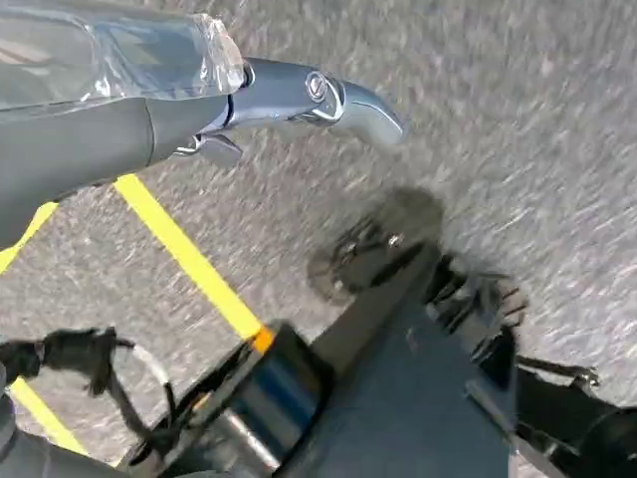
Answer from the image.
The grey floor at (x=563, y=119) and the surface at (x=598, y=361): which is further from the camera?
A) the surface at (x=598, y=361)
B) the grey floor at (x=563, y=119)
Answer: A
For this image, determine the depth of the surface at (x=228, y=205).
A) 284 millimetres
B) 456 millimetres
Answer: A
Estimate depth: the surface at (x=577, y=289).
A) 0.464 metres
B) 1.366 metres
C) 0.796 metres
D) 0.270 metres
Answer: D
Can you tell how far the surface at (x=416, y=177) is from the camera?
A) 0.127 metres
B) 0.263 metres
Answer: B
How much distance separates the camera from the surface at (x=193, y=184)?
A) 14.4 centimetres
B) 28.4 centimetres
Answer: B
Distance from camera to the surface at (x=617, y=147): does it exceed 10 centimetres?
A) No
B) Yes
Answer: B
